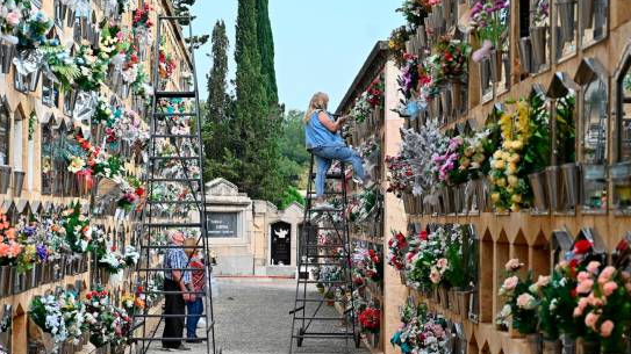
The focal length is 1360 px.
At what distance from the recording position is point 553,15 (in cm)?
782

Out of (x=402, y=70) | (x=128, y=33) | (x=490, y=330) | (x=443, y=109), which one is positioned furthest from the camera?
(x=128, y=33)

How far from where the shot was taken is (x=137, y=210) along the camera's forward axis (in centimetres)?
2033

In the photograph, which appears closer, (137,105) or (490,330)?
(490,330)

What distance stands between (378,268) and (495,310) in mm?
10046

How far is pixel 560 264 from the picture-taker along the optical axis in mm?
6494

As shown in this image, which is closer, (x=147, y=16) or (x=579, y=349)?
(x=579, y=349)

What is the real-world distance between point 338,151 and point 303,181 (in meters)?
52.0

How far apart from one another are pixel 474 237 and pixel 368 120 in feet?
39.2

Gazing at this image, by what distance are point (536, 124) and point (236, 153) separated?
46743 mm

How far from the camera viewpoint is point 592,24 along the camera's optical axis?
692cm

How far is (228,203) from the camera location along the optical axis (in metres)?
45.1

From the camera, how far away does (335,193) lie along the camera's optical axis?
22.4m

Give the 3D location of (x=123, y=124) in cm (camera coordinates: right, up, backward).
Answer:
(-231, 63, -1638)

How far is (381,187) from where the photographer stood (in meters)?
19.7

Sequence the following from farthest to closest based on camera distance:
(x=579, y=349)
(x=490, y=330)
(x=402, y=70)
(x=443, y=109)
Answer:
1. (x=402, y=70)
2. (x=443, y=109)
3. (x=490, y=330)
4. (x=579, y=349)

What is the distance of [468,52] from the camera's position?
1096 centimetres

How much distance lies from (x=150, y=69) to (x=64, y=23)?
922cm

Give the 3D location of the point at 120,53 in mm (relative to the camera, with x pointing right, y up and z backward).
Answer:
(-2095, 1322, -14628)

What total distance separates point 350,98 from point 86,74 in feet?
53.9

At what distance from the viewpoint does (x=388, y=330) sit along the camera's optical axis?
19215mm

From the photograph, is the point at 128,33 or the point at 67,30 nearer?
the point at 67,30

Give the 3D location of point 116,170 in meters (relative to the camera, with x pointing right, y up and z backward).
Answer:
(-2.18, 0.08, -14.93)
